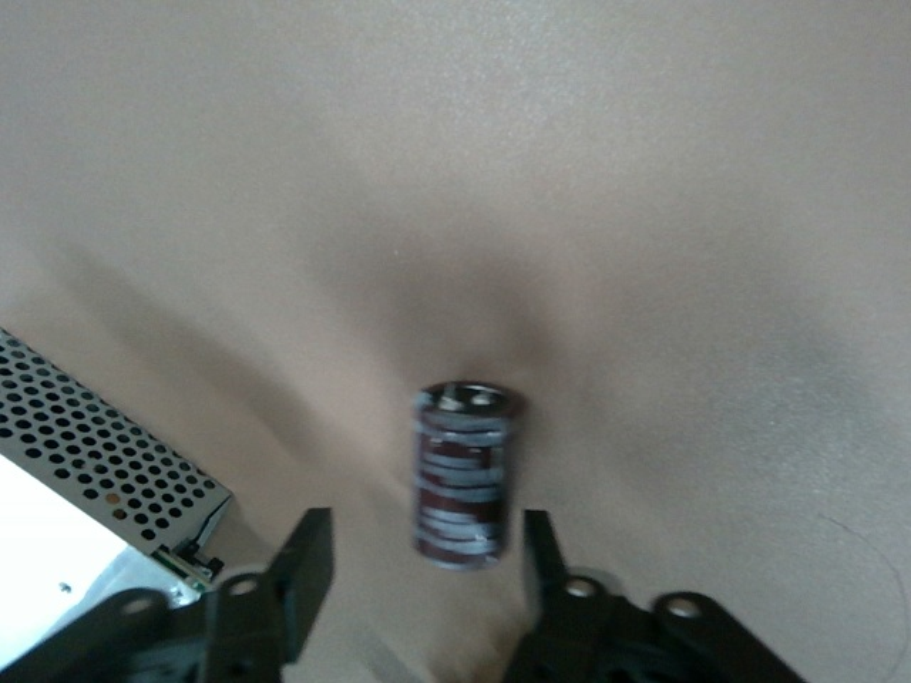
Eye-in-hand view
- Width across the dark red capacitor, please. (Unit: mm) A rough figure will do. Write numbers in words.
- twenty-seven millimetres
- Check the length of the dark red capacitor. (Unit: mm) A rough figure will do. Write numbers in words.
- fifty-two millimetres
